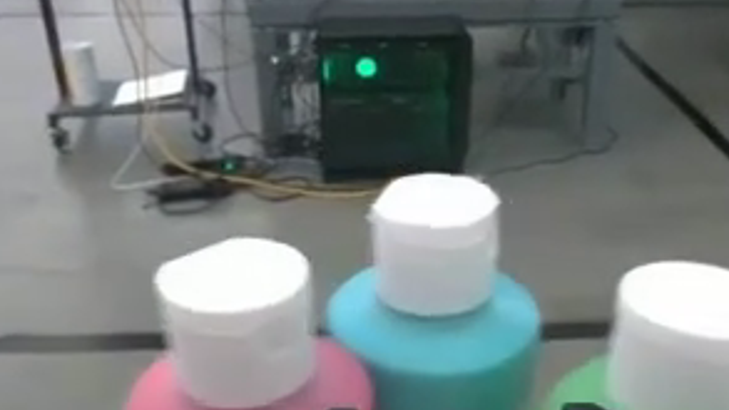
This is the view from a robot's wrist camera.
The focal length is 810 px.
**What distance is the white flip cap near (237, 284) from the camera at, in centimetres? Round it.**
About 14 centimetres from the camera.

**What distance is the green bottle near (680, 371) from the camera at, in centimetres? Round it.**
About 14 centimetres from the camera.

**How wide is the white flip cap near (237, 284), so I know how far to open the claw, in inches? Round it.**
Looks like 1 inch.

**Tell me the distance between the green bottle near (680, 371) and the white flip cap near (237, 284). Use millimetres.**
About 78 millimetres.

